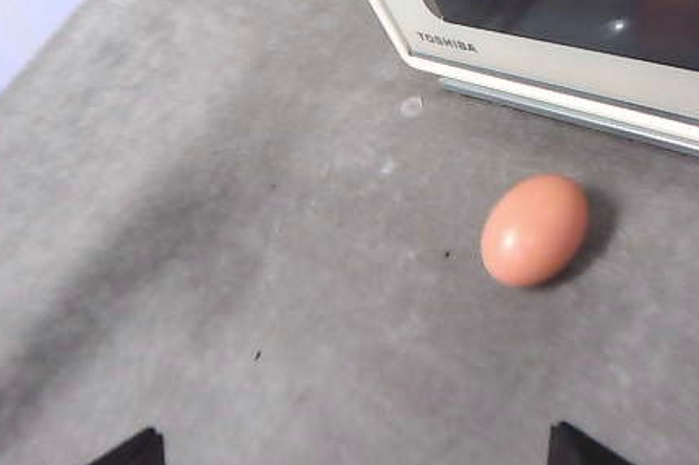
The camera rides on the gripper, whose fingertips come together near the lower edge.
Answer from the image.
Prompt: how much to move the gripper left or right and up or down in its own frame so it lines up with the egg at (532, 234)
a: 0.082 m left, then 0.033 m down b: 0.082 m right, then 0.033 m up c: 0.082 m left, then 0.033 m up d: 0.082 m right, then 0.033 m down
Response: d: 0.082 m right, then 0.033 m down

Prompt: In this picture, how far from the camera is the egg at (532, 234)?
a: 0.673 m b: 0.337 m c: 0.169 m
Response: b: 0.337 m

